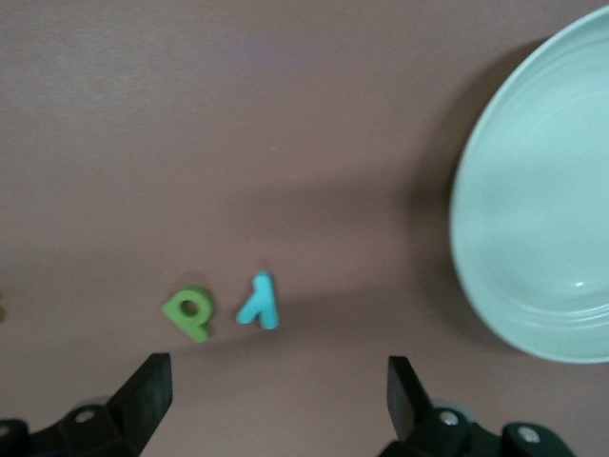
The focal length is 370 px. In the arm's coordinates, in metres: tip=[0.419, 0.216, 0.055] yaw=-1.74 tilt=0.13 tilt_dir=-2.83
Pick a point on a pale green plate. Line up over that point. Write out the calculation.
Pale green plate: pixel (529, 205)
Going straight down, the gripper lands at: (281, 303)
Error right in the picture: about 0.146 m
Error up in the picture: about 0.058 m
Picture right, in the arm's axes = (cos(yaw), sin(yaw)) = (cos(-1.74), sin(-1.74)) = (-0.168, -0.986)
Picture up, in the arm's axes = (-sin(yaw), cos(yaw)) = (0.986, -0.168)
Move = error right * picture right + error up * picture up = 0.146 * (-0.168, -0.986) + 0.058 * (0.986, -0.168) = (0.033, -0.154) m
Target = tip + move = (0.419, 0.216) + (0.033, -0.154) = (0.452, 0.062) m
Distance to move = sqrt(0.033^2 + (-0.154)^2) = 0.157 m
Lined up to begin with (within 0.02 m)? 0.157 >= 0.02, so no
